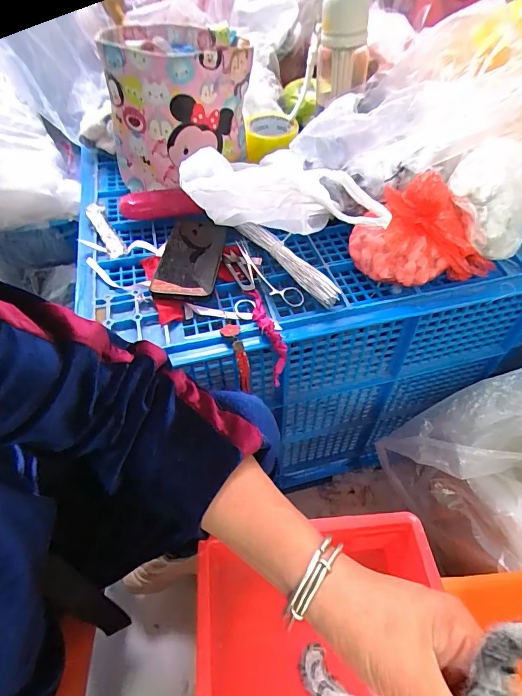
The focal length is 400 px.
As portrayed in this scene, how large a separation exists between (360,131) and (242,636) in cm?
58.8

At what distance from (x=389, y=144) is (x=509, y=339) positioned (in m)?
0.350

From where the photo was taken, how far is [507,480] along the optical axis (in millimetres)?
552

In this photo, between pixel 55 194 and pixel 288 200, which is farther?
pixel 55 194

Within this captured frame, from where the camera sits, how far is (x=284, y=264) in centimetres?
52.3

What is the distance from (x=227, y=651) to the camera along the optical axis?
43.4 centimetres

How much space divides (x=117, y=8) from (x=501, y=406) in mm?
883

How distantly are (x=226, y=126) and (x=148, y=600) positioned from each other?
80.7cm

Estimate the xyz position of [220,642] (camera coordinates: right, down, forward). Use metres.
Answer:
(-0.045, 0.326, 0.438)

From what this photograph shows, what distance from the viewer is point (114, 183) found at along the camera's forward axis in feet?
2.193

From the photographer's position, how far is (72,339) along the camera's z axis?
289 millimetres

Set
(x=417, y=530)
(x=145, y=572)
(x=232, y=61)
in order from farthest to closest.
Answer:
1. (x=145, y=572)
2. (x=232, y=61)
3. (x=417, y=530)

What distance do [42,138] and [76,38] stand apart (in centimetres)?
31.4

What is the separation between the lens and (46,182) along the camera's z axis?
0.815 meters

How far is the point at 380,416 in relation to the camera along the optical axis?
2.333ft

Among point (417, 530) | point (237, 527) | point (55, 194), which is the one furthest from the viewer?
point (55, 194)

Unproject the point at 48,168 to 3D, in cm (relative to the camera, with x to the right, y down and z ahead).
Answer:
(-44.6, -37.7, 83.2)

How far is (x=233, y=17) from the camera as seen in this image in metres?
0.716

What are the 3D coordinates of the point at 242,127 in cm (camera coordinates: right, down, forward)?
(-3.0, -34.8, 62.5)

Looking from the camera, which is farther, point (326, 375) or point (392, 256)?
point (326, 375)

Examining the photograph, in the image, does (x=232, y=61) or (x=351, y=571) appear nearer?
(x=351, y=571)

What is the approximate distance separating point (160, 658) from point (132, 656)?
49 millimetres

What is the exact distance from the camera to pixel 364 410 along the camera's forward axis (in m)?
0.679
